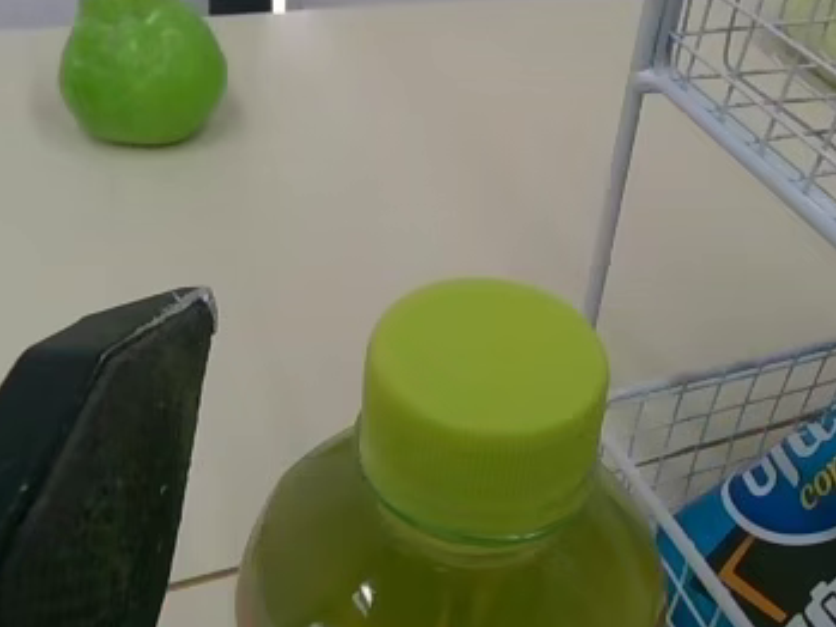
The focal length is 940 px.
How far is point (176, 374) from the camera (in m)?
0.087
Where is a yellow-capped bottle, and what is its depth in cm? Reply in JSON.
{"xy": [449, 604], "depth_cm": 10.7}
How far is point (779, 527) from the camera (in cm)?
21.4
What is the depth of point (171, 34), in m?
0.421
